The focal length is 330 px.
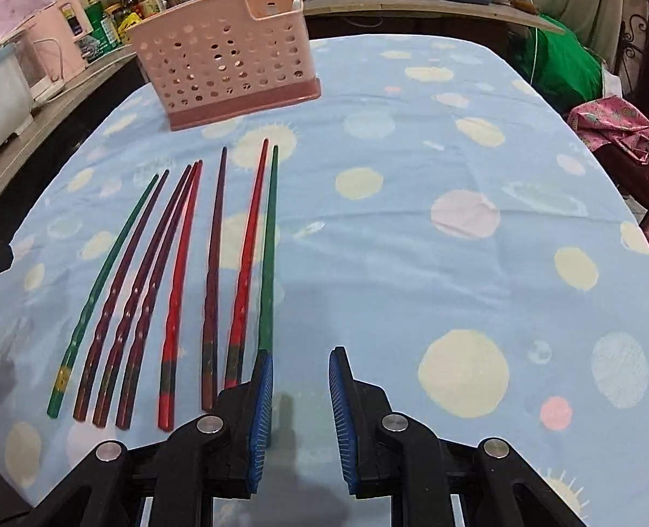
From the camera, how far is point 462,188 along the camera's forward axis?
8.84 inches

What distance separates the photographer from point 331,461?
5.29 inches

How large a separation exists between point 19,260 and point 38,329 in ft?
0.457

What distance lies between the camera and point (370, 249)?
20.4cm

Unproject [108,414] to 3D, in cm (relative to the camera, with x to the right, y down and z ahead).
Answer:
(-12.9, 9.1, 15.6)

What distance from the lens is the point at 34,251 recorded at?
26.8cm

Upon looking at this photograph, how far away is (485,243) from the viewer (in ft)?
0.637

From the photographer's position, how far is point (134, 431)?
0.149m

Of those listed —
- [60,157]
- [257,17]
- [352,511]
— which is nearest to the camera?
[352,511]

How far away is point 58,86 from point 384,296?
816 mm

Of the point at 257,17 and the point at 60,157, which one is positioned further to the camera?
the point at 60,157

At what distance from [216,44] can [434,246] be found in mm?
290

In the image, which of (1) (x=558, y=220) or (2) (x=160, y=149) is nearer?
(1) (x=558, y=220)

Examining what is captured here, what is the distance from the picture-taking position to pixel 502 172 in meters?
0.232

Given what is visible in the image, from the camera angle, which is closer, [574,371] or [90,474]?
[90,474]

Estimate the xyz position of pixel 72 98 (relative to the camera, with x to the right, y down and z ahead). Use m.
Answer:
(-0.447, -0.310, 0.424)

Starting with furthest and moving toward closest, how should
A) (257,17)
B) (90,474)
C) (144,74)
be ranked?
(144,74) → (257,17) → (90,474)

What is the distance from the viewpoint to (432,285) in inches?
7.20

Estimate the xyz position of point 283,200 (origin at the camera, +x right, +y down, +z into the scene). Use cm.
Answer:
(-3.0, -4.7, 24.2)

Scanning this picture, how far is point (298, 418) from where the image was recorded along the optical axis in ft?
0.490

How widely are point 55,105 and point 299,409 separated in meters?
0.691

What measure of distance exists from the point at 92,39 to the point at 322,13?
0.667 metres

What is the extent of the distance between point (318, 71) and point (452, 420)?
1.385 feet
